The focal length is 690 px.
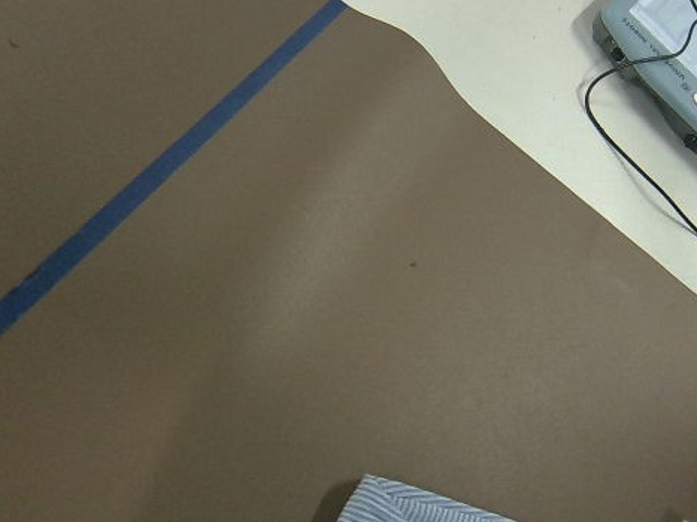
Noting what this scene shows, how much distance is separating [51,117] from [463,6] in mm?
421

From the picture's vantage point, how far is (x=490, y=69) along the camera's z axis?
594 mm

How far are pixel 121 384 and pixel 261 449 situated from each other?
2.38 inches

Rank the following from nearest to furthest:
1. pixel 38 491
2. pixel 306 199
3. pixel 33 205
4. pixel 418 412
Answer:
pixel 38 491
pixel 33 205
pixel 418 412
pixel 306 199

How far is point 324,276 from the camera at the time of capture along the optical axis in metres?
0.321

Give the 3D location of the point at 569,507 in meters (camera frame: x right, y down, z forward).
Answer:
(0.103, 0.115, 0.323)

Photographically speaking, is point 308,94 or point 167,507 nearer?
point 167,507

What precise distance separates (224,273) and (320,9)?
6.91 inches

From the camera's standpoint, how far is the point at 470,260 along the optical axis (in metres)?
0.361

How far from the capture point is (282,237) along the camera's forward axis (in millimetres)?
321

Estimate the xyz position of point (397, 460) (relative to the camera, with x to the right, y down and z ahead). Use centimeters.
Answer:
(2.1, 8.6, 29.8)

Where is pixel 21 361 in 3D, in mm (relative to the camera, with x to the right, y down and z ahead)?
(-120, 37, 253)

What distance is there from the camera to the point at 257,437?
10.90 inches

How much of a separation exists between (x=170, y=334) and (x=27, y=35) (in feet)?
0.502

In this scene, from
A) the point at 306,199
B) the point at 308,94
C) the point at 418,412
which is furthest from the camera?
the point at 308,94

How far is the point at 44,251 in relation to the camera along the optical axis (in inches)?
10.77

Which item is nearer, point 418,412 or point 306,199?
point 418,412

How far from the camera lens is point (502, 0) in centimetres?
64.0

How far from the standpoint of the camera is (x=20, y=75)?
0.989 feet

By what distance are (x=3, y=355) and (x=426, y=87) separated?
0.261m

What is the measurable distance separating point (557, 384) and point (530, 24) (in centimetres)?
40.9

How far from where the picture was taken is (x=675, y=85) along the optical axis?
64.1 cm

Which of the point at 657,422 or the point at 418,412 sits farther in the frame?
the point at 657,422
